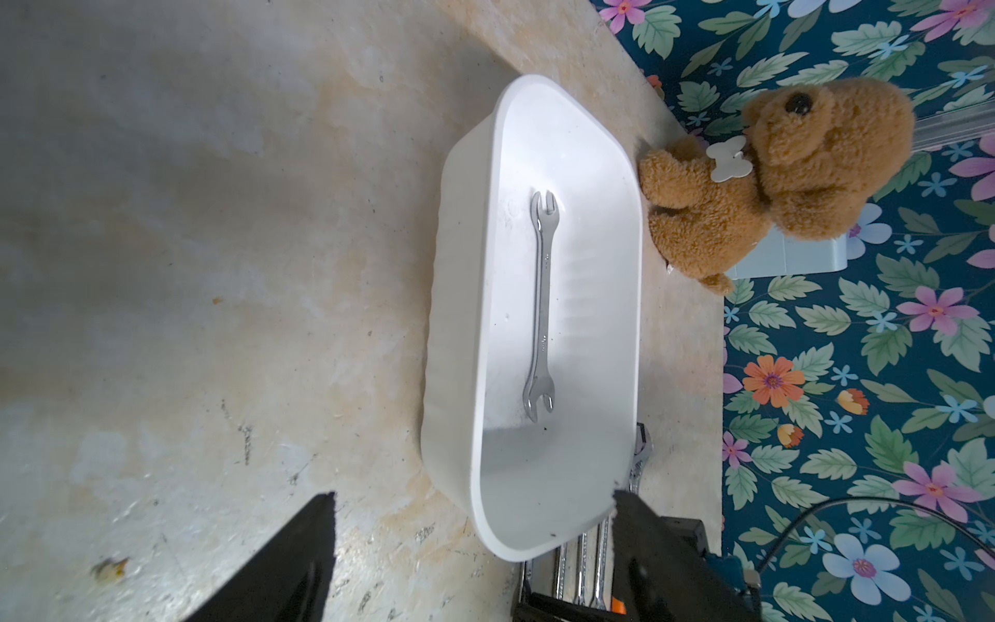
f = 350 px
In a straight line, how far is the wrench seen at <540, 390> from the fingertips?
17.8 cm
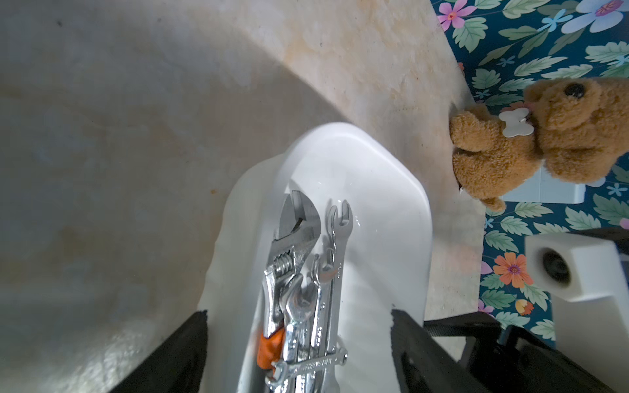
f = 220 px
In a straight line, how far is the wrench seen at <339, 224> from the fingertips?
10.7 cm
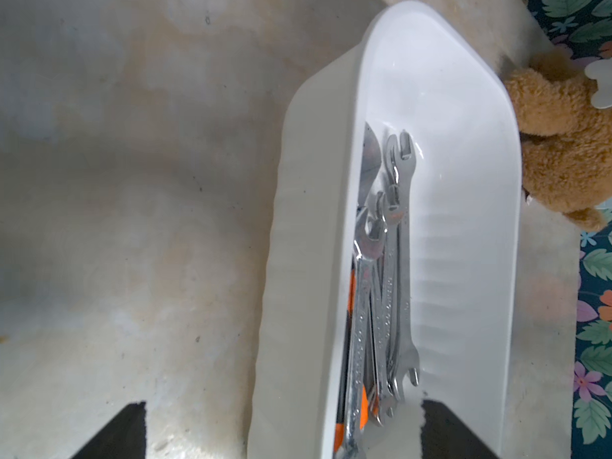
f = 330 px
In a straight line, how far is the wrench seen at <367, 241> from the fingertips?
12.9 cm
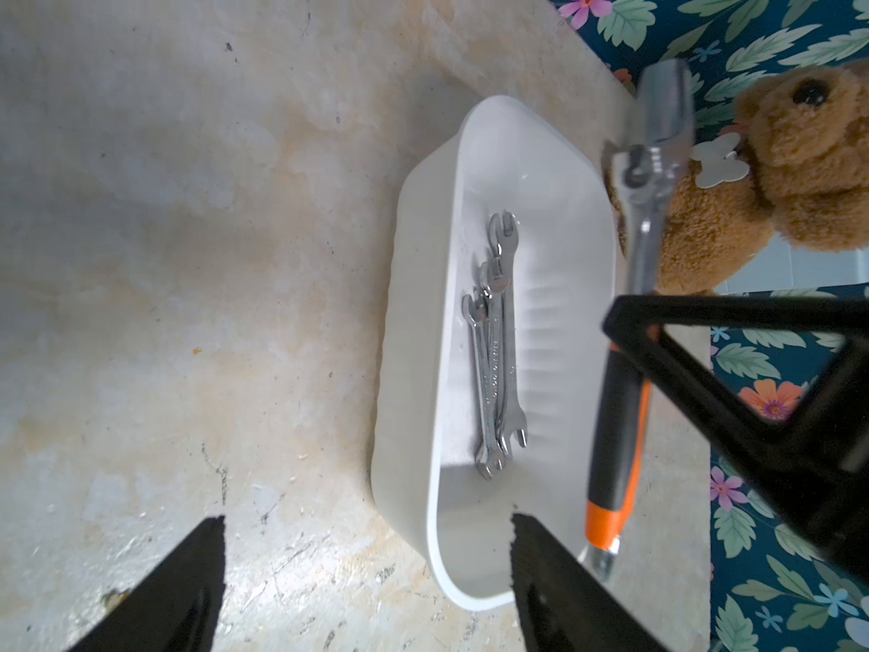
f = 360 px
In a straight line, how far is the wrench seen at <503, 232> from the fingertips?
23.6 cm
